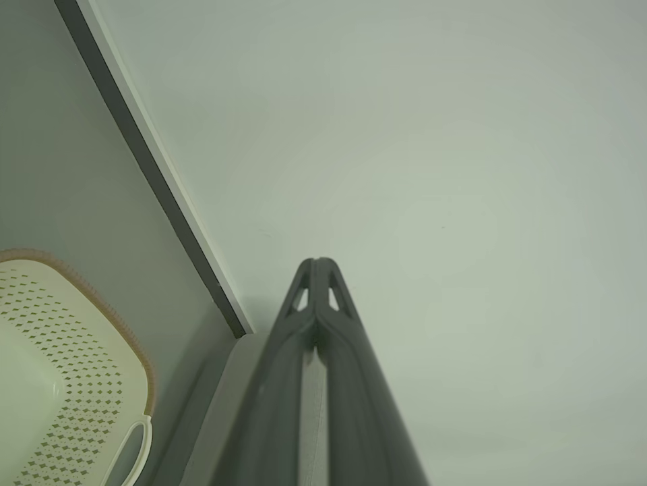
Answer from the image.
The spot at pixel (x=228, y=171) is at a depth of 642mm.
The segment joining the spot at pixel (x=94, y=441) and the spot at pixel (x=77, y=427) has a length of 37mm.
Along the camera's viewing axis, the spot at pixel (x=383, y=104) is 559mm out.
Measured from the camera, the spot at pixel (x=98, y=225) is 557mm away.
